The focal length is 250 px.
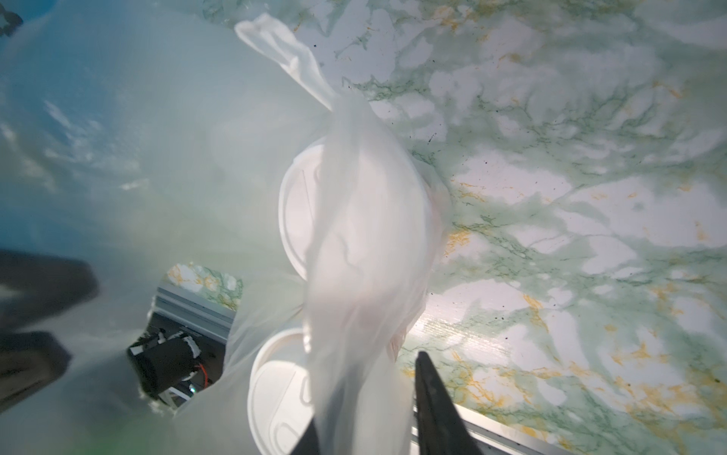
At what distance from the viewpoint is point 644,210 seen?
0.241 metres

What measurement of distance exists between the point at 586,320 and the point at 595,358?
37 mm

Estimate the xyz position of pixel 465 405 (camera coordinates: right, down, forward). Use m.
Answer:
(0.101, 0.195, 0.291)

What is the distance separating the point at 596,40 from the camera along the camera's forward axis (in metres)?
0.247

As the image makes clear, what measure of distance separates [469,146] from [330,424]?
0.909ft

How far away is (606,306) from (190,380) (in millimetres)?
568

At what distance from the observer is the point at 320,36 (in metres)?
0.326

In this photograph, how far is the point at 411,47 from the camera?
0.296 metres

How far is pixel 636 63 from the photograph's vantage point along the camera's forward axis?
0.239m

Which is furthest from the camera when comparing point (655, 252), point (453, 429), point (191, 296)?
point (191, 296)

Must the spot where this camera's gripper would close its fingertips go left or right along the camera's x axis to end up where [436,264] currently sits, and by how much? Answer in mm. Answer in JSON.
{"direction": "right", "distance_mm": 68}

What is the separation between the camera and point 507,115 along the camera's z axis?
0.270 m

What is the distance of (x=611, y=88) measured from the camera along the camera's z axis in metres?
0.245

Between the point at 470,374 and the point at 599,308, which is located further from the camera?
the point at 470,374

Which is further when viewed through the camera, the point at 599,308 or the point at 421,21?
the point at 421,21

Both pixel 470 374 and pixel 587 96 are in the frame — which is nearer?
pixel 587 96

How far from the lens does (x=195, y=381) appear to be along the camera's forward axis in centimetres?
40.1

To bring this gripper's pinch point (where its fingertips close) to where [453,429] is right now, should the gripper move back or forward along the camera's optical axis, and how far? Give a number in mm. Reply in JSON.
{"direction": "back", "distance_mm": 34}

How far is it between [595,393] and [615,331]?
2.46 inches

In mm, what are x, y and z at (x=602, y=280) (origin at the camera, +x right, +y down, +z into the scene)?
(223, 53, 252)

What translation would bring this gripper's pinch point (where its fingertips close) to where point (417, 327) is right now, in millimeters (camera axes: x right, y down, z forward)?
(48, 66, 209)

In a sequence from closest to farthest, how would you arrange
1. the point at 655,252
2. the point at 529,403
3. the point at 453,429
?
the point at 453,429, the point at 655,252, the point at 529,403

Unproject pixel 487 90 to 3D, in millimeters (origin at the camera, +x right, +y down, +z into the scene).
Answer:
(118, -134, 275)

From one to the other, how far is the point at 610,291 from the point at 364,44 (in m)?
0.368

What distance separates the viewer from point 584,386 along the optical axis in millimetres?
259

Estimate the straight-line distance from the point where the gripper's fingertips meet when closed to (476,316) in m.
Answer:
0.225

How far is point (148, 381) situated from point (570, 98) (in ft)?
1.997
